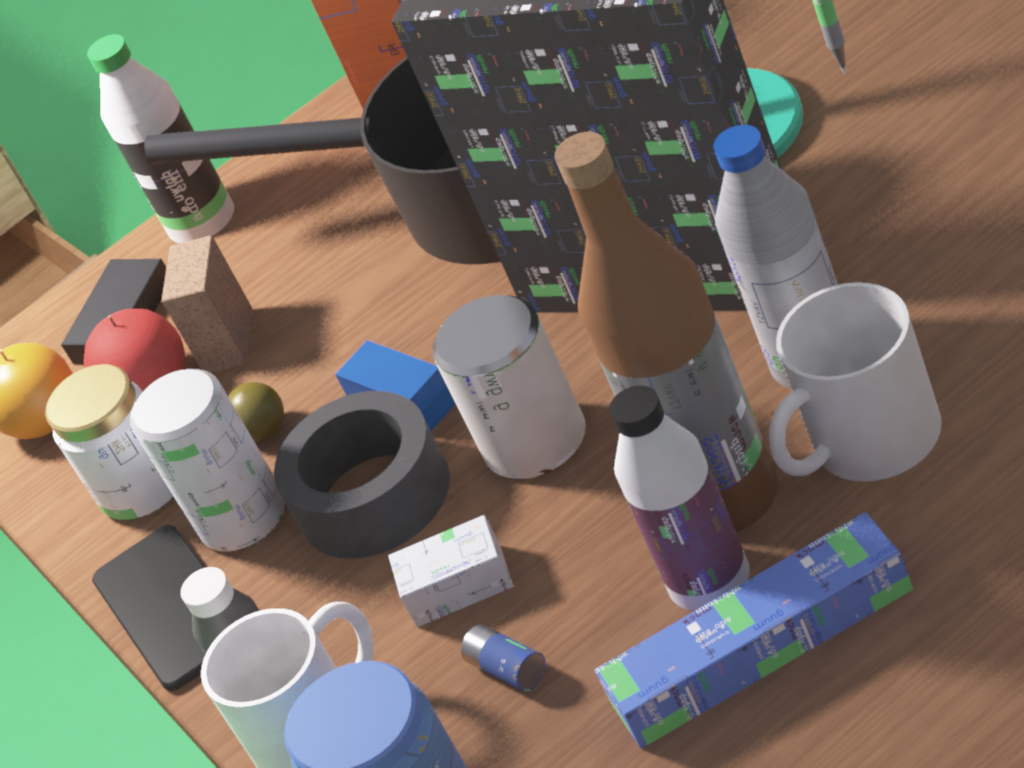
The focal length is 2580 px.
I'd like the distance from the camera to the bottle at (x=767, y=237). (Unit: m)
1.62 m.
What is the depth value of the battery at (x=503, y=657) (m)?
1.61 m.
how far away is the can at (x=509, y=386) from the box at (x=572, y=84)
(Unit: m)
0.20 m.
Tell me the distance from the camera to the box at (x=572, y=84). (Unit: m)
1.68 m.
